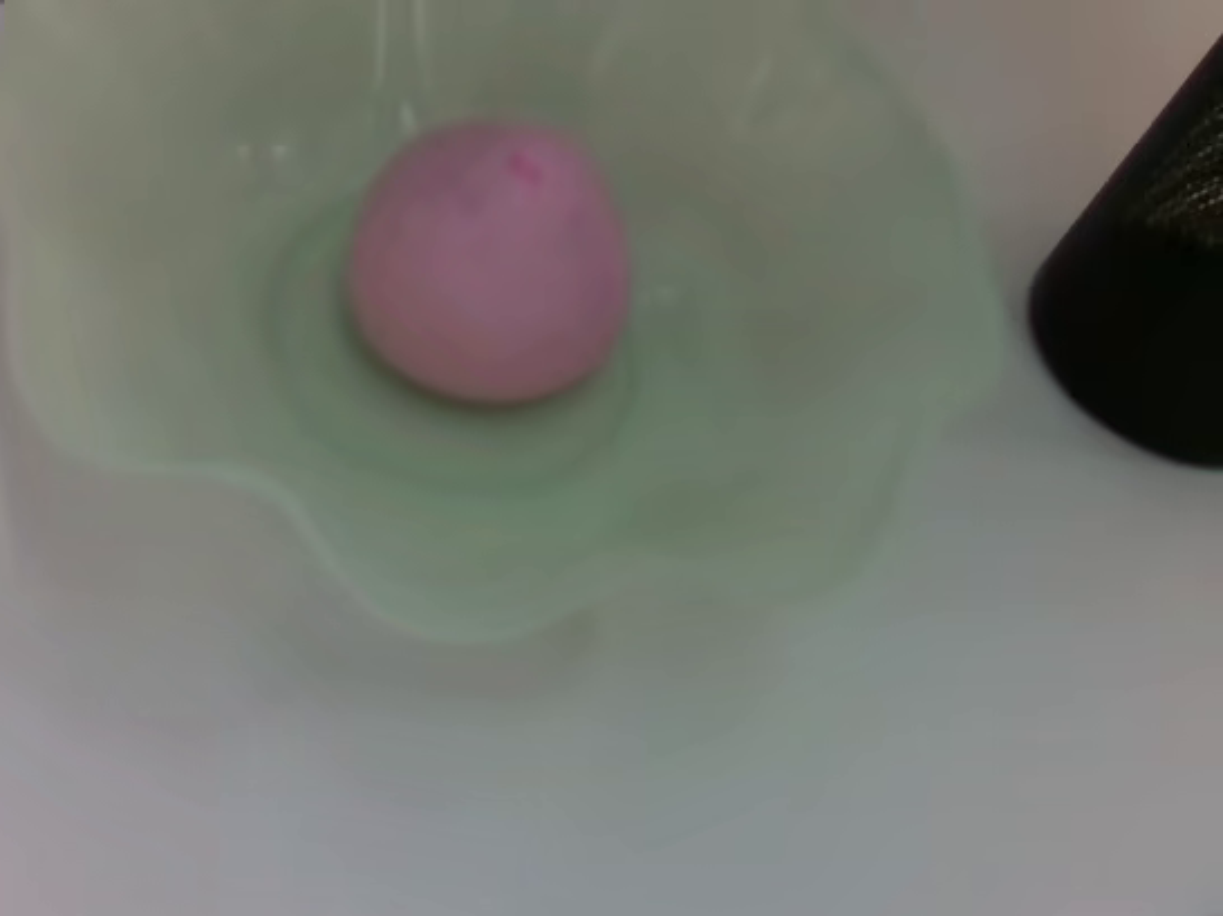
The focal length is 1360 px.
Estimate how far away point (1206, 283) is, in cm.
32.0
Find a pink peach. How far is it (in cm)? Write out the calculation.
Position in the image: (491, 263)
Opposite edges: (346, 263), (628, 263)
Span in the image = 628 - 346 = 282 px
Physical span ≈ 6.4 cm
Distance from the camera = focal length × physical span / span in the image = 1360 × 6.4 / 282 = 30.9 cm
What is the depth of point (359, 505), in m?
0.304
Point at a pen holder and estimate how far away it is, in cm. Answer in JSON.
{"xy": [1145, 312], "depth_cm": 33.6}
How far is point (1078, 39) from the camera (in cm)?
45.1
